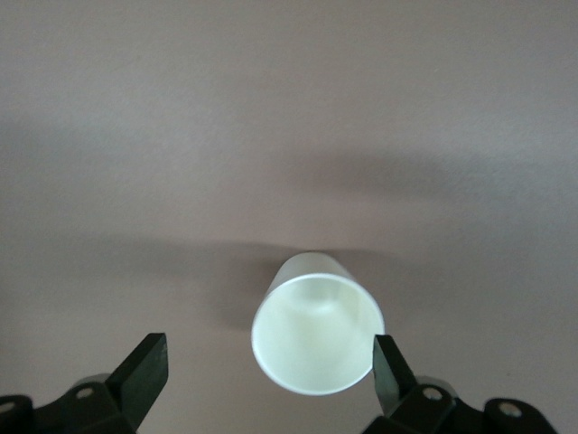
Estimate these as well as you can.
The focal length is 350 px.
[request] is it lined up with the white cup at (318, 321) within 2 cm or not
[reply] No.
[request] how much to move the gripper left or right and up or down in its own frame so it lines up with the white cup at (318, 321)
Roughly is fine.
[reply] Right 0.03 m, down 0.03 m.
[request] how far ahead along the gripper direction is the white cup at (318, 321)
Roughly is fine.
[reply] 0.11 m.
